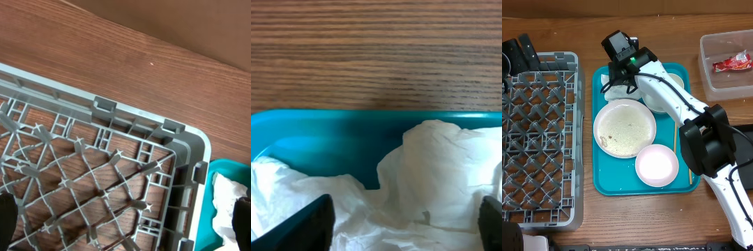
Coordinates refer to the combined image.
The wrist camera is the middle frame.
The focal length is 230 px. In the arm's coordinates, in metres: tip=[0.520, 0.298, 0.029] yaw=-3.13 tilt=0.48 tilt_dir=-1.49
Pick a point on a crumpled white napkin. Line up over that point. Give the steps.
Crumpled white napkin: at (450, 181)
Spot straight below the gripper: (405, 205)
Offset right in the image ≈ 0.018 m
Offset up in the image ≈ 0.011 m
Image right, in the arm's axes = (cos(yaw), sin(yaw)) = (cos(-3.13), sin(-3.13)) = (-1.000, -0.012)
Image up, in the arm's axes = (-sin(yaw), cos(yaw)) = (0.012, -1.000)
Move = offset right * image right + offset up * image up = 0.018 * (-1.000, -0.012) + 0.011 * (0.012, -1.000) = (-0.018, -0.011) m
Target = tip + move = (0.520, 0.298) + (-0.018, -0.011) = (0.502, 0.287) m
Length of the move = sqrt((-0.018)^2 + (-0.011)^2) = 0.021 m
Already lined up (within 0.02 m)? 0.021 >= 0.02, so no
